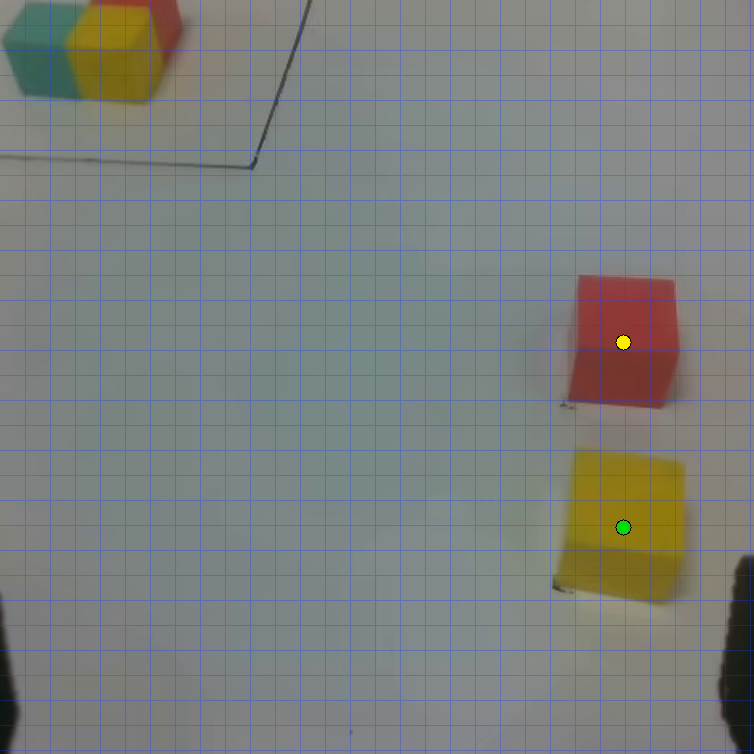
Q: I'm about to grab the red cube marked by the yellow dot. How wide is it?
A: 4 cm.
